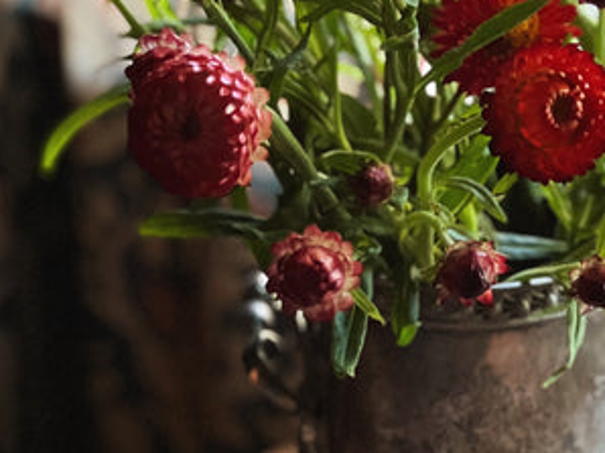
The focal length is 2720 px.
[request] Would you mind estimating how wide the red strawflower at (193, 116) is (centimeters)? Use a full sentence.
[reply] From the image, the width of the red strawflower at (193, 116) is estimated at 4.8 centimetres.
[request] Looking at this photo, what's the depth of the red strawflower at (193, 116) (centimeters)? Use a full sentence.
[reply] From the lens, the red strawflower at (193, 116) is about 87.8 centimetres away.
